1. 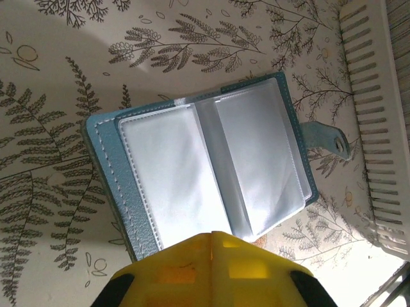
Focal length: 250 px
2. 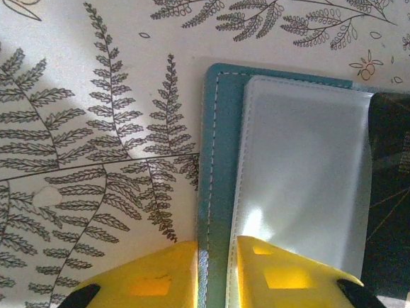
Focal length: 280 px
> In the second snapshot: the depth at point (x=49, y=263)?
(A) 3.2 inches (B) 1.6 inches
(A) 3.2 inches
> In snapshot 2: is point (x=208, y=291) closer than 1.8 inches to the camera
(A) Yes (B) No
(B) No
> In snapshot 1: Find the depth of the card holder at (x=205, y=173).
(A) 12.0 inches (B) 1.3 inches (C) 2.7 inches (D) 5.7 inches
(D) 5.7 inches
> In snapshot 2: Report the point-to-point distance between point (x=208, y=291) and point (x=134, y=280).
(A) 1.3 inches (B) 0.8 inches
(A) 1.3 inches
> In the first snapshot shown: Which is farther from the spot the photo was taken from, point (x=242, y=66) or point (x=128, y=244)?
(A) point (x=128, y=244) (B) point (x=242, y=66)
(B) point (x=242, y=66)
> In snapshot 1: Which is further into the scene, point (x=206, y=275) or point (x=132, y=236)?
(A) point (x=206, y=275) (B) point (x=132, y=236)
(B) point (x=132, y=236)
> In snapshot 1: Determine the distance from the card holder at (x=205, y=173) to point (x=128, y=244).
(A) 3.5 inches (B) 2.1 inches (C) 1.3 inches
(B) 2.1 inches
